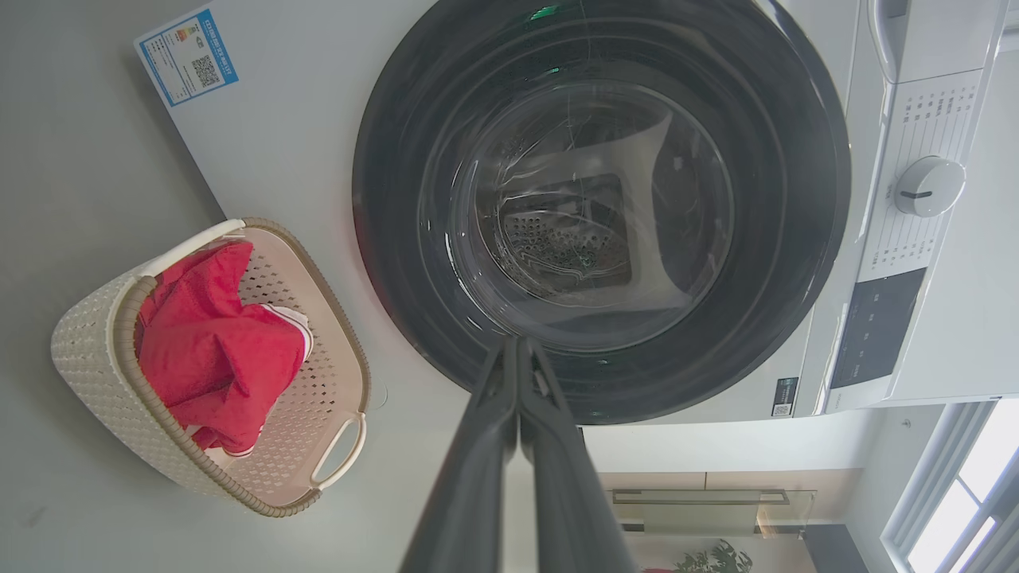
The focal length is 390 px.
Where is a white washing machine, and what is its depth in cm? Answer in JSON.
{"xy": [286, 135], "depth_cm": 36.9}
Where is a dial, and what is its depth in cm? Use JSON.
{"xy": [924, 188], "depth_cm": 31.8}
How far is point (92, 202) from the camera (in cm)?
36.6
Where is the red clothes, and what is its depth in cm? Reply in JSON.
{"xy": [219, 349], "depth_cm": 34.4}
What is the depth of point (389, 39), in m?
0.325
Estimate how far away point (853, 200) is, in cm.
33.9
